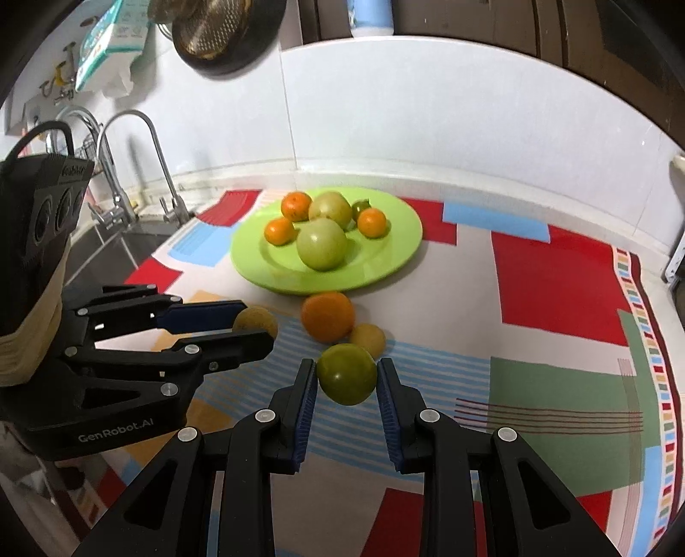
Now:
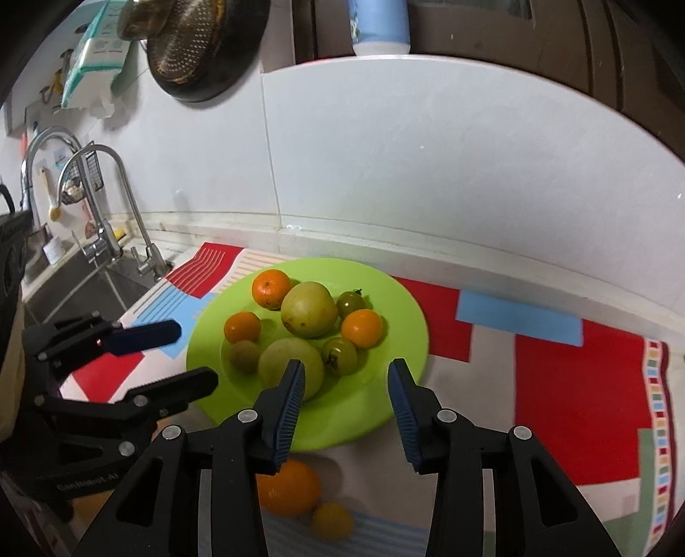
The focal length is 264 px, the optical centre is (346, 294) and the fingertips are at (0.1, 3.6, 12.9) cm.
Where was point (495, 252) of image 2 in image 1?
[469, 173]
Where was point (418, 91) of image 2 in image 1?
[402, 61]
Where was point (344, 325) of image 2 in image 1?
[359, 220]
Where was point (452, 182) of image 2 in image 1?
[430, 123]
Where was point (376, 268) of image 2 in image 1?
[378, 190]
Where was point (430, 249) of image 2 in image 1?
[417, 173]
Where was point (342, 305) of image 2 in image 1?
[355, 209]
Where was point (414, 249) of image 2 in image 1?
[405, 174]
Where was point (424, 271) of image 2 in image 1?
[414, 189]
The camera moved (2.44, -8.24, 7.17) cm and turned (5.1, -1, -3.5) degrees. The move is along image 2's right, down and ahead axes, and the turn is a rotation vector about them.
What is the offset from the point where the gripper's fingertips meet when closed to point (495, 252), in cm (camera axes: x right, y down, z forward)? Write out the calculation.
In image 1: (469, 173)
Lens distortion: too large to triangulate
Estimated depth ≈ 24.3 cm
Right of the camera ≈ 15.7 cm
Down from the camera ≈ -4.4 cm
Offset = (right, down, depth) − fingertips = (15.7, -4.4, 24.3) − (0.1, 3.6, 12.9) = (15.6, -8.0, 11.4) cm
Between the fingers? no
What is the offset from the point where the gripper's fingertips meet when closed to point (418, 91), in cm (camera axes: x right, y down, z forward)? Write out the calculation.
In image 1: (402, 61)
Lens distortion: too large to triangulate
Estimated depth ≈ 17.6 cm
Right of the camera ≈ 6.4 cm
Down from the camera ≈ -18.0 cm
Offset = (right, down, depth) − fingertips = (6.4, -18.0, 17.6) − (0.1, 3.6, 12.9) = (6.3, -21.6, 4.7) cm
Between the fingers? no
